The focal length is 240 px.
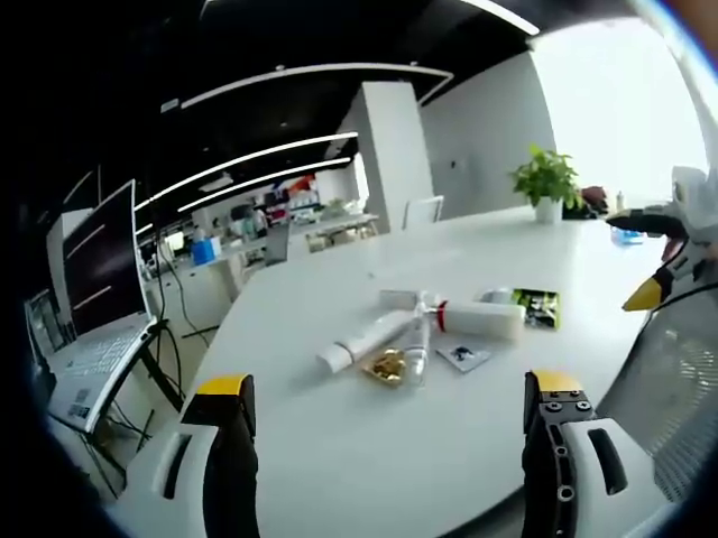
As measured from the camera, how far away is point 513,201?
2.346 meters

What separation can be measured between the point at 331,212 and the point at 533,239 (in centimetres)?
394.8

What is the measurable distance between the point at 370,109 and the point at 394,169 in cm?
83.2

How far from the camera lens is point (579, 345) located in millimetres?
228

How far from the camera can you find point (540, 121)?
1.614m

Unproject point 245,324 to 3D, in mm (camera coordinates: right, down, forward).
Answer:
(-332, 116, 493)

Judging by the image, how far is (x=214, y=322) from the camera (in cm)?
215.4

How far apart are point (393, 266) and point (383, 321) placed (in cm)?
34.0

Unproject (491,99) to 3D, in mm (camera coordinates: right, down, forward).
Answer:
(1258, -2057, 1977)

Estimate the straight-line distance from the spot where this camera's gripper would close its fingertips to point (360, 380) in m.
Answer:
0.180

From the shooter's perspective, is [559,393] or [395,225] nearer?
[559,393]

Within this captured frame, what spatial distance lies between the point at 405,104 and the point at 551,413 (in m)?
3.231

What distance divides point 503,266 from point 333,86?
3.122 meters

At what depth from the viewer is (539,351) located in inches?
9.87

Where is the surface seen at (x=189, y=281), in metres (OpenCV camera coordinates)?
(-2.106, 0.061, 1.935)

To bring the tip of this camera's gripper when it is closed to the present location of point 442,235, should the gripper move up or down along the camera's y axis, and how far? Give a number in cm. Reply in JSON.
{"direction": "up", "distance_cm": 21.7}

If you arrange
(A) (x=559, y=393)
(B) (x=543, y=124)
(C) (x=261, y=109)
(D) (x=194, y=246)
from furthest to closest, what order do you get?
1. (C) (x=261, y=109)
2. (D) (x=194, y=246)
3. (B) (x=543, y=124)
4. (A) (x=559, y=393)

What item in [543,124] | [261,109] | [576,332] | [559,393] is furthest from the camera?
[261,109]

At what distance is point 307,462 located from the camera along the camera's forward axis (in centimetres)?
17.1

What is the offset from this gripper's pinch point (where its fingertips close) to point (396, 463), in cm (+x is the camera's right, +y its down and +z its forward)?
(1.4, 11.7, 4.0)

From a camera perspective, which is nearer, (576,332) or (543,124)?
(576,332)

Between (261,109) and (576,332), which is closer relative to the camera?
(576,332)

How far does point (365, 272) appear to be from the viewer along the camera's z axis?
693 millimetres

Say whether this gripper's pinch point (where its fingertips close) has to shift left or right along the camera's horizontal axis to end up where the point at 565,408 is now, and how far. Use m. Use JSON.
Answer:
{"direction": "right", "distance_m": 0.073}

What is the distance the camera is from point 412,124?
2536 mm

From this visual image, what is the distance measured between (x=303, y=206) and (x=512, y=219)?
181.18 inches

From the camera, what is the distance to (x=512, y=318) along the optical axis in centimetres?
28.2
